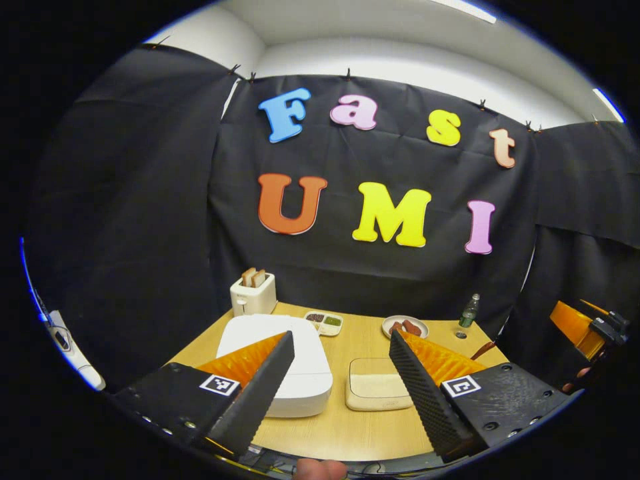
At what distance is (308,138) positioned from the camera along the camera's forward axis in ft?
2.89

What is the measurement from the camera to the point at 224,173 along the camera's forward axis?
90.2cm

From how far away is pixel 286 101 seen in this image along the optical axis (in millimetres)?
855

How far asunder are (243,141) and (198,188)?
33.0cm

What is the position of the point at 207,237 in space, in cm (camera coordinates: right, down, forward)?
(-55.7, -1.5, 94.0)

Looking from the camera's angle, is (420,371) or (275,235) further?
(275,235)

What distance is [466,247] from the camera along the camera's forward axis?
799 mm

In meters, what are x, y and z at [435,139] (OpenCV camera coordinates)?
(0.512, -0.542, 0.776)

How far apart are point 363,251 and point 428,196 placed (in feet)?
1.35

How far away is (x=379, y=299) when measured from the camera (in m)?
0.94

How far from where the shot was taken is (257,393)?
0.07 m

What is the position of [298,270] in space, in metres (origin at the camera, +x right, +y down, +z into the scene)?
(-0.103, 0.159, 0.978)

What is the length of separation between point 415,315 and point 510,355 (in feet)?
2.17

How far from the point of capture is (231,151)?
889 mm

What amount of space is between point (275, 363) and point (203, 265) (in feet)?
3.28

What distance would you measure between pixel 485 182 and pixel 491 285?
57.3 cm

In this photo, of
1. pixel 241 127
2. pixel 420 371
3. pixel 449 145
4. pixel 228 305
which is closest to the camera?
pixel 420 371

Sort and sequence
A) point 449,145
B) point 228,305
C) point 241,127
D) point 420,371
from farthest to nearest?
1. point 228,305
2. point 241,127
3. point 449,145
4. point 420,371

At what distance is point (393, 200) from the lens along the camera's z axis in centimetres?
87.4

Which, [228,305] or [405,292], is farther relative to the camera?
[228,305]

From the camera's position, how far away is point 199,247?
2.970 ft

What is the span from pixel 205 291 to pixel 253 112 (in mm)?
1055

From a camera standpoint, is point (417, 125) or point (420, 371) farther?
point (417, 125)
